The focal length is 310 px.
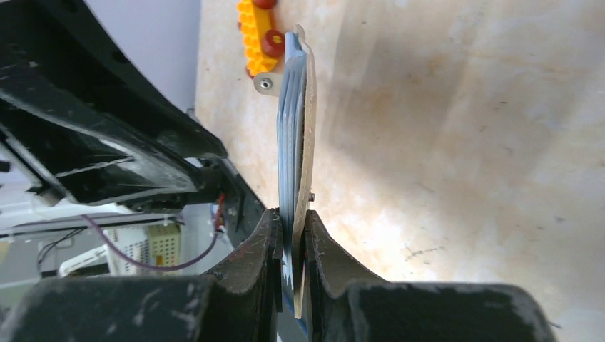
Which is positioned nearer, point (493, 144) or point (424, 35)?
point (493, 144)

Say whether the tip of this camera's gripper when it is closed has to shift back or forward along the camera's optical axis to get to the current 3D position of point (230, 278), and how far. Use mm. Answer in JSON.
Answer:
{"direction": "back", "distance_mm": 79}

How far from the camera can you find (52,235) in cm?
70.6

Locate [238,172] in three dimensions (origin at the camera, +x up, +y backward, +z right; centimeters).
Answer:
(0.1, -48.4, -10.0)

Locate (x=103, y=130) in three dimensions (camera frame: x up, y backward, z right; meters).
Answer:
(0.021, -0.150, -0.098)

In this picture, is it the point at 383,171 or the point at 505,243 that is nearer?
the point at 505,243

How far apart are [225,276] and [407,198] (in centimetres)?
16.1

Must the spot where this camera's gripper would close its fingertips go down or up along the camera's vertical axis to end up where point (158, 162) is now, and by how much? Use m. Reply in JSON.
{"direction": "up", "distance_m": 0.026}

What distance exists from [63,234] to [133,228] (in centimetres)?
15.3

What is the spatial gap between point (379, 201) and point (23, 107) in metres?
0.21

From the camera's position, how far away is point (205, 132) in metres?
0.18

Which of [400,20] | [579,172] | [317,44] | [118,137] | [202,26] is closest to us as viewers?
[579,172]

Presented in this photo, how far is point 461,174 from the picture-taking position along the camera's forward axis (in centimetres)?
17.4

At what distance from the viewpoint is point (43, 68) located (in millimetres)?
155

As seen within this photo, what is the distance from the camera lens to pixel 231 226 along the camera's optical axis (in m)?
0.49

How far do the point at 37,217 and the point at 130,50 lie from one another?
0.39 m

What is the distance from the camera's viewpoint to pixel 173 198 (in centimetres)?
45.4

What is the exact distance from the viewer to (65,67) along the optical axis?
0.547ft

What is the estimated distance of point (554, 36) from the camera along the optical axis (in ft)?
0.44

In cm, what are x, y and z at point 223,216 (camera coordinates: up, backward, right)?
(-7.4, -52.8, -13.5)

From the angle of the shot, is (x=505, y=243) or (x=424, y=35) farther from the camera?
(x=424, y=35)

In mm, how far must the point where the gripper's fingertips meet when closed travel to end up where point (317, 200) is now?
151

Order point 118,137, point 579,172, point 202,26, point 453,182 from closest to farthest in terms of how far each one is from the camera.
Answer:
point 579,172
point 118,137
point 453,182
point 202,26

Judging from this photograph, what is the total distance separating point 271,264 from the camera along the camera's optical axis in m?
0.08

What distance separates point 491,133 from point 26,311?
183 millimetres

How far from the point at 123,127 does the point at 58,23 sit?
6.2 centimetres

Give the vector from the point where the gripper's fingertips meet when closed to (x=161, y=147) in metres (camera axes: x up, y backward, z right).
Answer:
(0.034, -0.014, -0.071)
